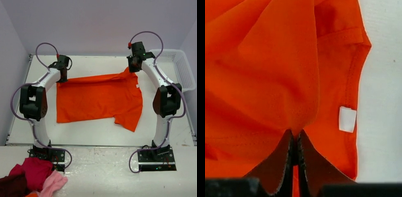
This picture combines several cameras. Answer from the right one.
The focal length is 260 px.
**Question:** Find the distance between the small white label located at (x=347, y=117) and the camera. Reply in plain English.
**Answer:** Somewhere near 26.9 centimeters.

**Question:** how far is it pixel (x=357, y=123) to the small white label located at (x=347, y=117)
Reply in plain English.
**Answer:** I get 2.1 centimeters.

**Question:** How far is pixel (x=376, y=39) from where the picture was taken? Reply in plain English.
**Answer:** Depth: 26.1 centimeters.

